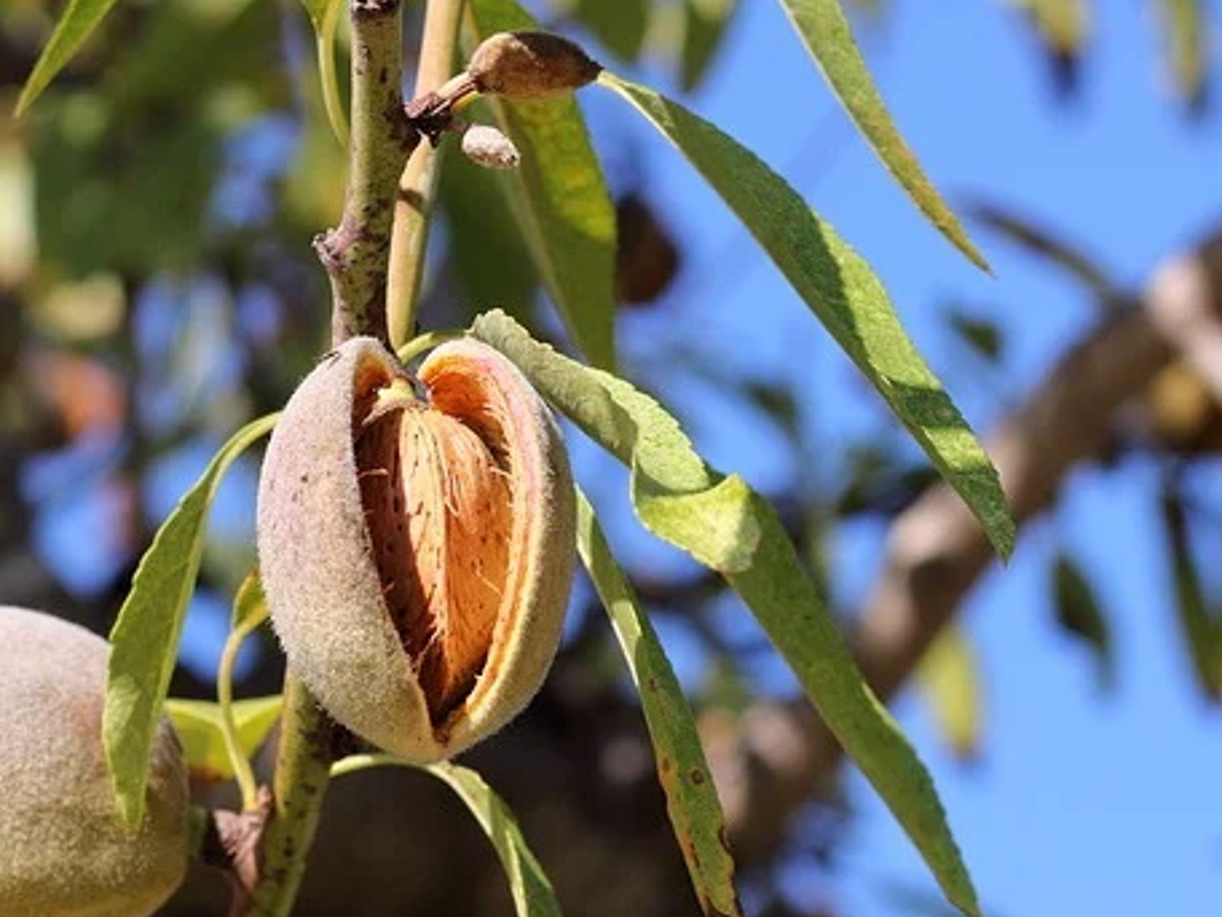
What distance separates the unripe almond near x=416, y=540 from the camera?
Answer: ~15.3 inches.
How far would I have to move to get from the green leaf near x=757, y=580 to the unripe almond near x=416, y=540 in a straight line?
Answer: ~1.3 inches.
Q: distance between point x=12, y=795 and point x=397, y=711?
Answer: ~2.2 inches.
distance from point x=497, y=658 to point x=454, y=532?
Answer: ~0.5 inches.
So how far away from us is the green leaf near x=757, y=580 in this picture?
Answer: ~15.7 inches.
